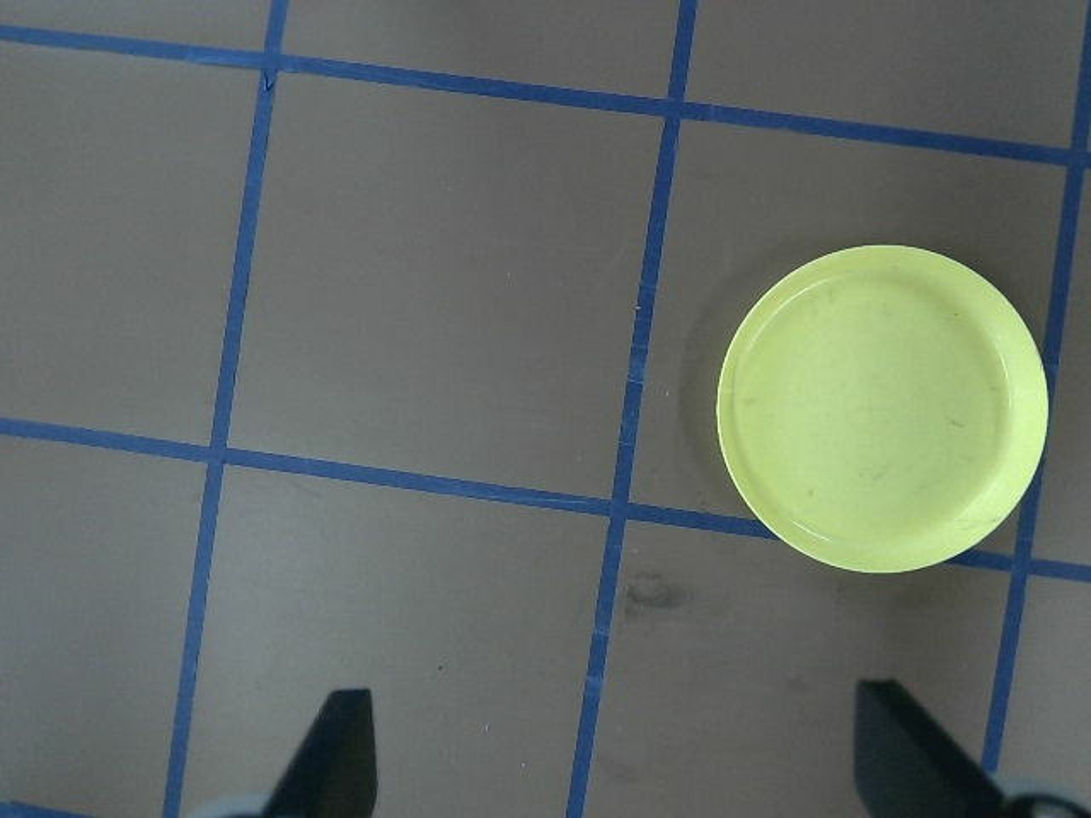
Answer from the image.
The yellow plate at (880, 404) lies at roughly 0.458 meters from the camera.
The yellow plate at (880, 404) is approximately 0.184 meters in width.
